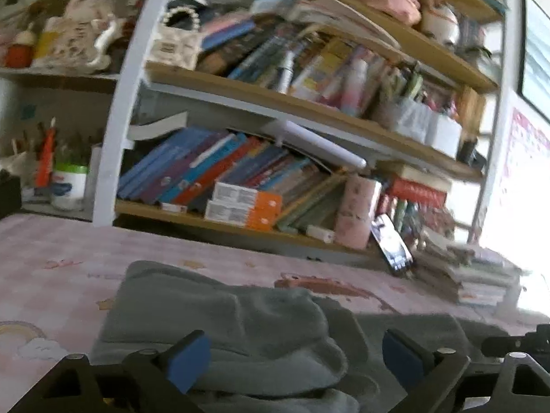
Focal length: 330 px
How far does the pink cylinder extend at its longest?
163 mm
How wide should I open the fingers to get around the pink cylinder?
82 mm
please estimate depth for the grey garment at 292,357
201 mm
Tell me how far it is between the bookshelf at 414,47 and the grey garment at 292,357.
851 mm
